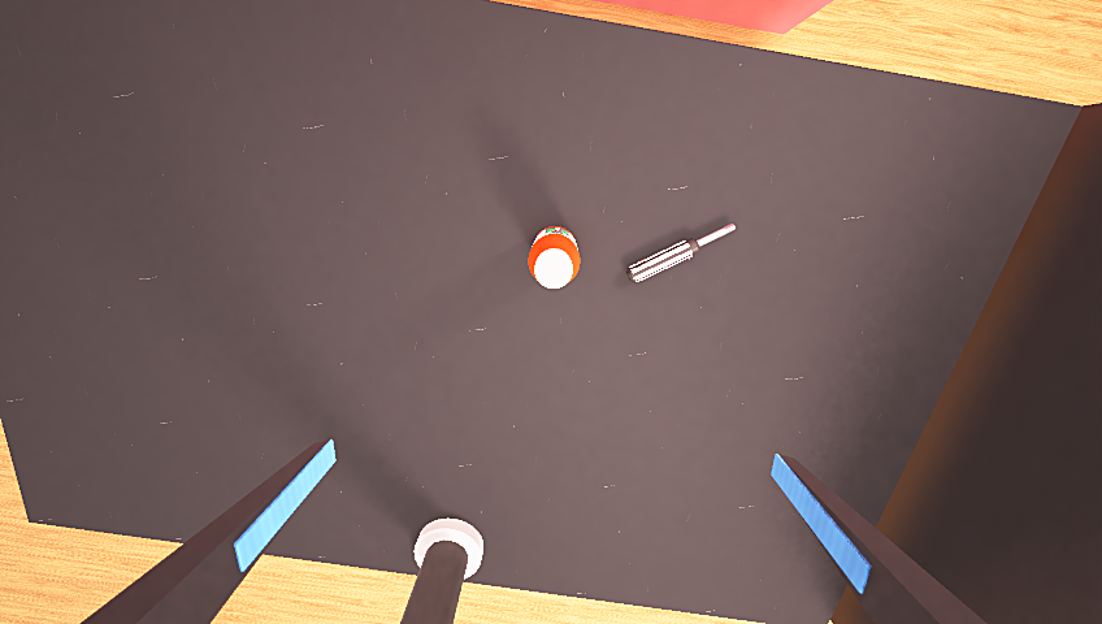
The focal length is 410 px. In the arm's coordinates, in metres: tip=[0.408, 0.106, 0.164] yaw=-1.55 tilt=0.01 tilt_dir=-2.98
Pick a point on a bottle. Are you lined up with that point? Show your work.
Bottle: pixel (554, 260)
Going straight down, the gripper lands at: (556, 269)
Gap right in the picture ≈ -0.002 m
Gap up in the picture ≈ 0.007 m
Picture right, in the arm's axes = (cos(yaw), sin(yaw)) = (cos(-1.55), sin(-1.55)) = (0.021, -1.000)
Picture up, in the arm's axes = (-sin(yaw), cos(yaw)) = (1.000, 0.021)
Move = gap right · picture right + gap up · picture up = -0.002 · (0.021, -1.000) + 0.007 · (1.000, 0.021) = (0.007, 0.002) m
Target = tip + move = (0.408, 0.106) + (0.007, 0.002) = (0.415, 0.108) m
Distance to move = √(0.007² + 0.002²) = 0.007 m
Lined up (within 0.02 m)? 0.007 < 0.02, so yes
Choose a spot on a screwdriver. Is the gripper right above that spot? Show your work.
Screwdriver: pixel (672, 255)
Going straight down, the gripper lands at: (556, 269)
Gap right in the picture ≈ 0.119 m
Gap up in the picture ≈ -0.002 m
Picture right, in the arm's axes = (cos(yaw), sin(yaw)) = (cos(-1.55), sin(-1.55)) = (0.021, -1.000)
Picture up, in the arm's axes = (-sin(yaw), cos(yaw)) = (1.000, 0.021)
Move = gap right · picture right + gap up · picture up = 0.119 · (0.021, -1.000) + (-0.002) · (1.000, 0.021) = (0.000, -0.119) m
Target = tip + move = (0.408, 0.106) + (0.000, -0.119) = (0.408, -0.013) m
Distance to move = √(0.000² + (-0.119)²) = 0.119 m
Lined up (within 0.02 m)? 0.119 ≥ 0.02, so no
